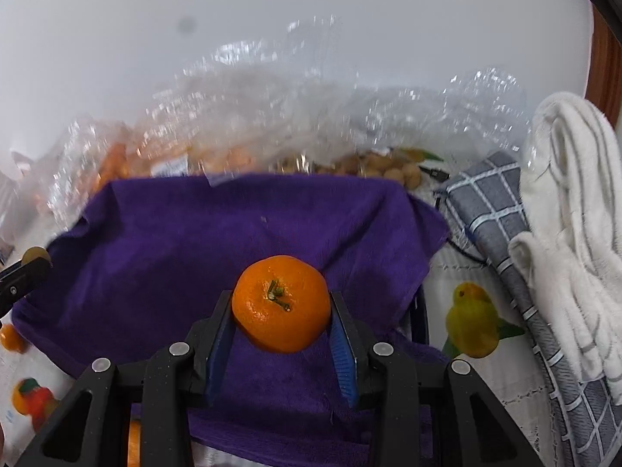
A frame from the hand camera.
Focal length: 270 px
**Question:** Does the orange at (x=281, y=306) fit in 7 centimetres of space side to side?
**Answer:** yes

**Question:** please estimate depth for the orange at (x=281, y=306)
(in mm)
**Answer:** 95 millimetres

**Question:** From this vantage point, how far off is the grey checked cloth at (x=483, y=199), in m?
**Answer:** 0.18 metres

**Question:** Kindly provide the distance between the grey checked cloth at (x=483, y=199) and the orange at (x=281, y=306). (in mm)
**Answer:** 205 millimetres

